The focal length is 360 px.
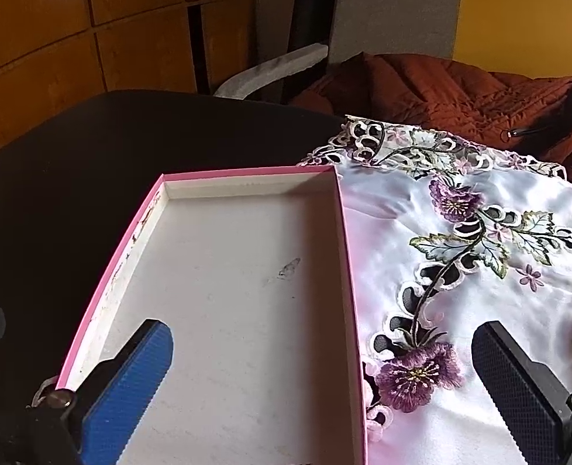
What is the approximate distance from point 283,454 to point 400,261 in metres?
0.182

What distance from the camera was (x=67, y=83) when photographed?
0.799 m

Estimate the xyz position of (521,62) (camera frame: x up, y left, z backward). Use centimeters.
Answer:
(42.4, -58.3, -68.3)

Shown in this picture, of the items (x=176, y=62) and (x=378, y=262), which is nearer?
(x=378, y=262)

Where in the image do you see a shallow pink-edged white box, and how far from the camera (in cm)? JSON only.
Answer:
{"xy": [242, 305], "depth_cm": 26.6}

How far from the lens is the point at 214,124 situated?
53.8 centimetres

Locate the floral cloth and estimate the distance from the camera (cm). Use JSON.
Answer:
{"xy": [499, 275], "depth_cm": 26.2}

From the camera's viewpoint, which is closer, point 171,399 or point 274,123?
point 171,399

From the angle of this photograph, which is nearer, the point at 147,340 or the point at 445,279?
the point at 147,340

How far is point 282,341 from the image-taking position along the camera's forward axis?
0.238 meters

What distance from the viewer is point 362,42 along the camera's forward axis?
915mm

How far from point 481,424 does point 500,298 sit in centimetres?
11.1

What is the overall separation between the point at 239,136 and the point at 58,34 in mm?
702

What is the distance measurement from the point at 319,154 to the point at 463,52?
25.54 inches

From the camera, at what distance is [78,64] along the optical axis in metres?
0.804

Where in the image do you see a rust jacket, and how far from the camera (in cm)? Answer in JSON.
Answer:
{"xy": [470, 100], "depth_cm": 64.3}

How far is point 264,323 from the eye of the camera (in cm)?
25.2

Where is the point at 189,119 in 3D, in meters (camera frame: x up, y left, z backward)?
(0.187, 0.164, -0.567)

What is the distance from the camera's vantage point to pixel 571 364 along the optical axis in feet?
0.632

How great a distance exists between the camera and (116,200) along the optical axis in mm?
401
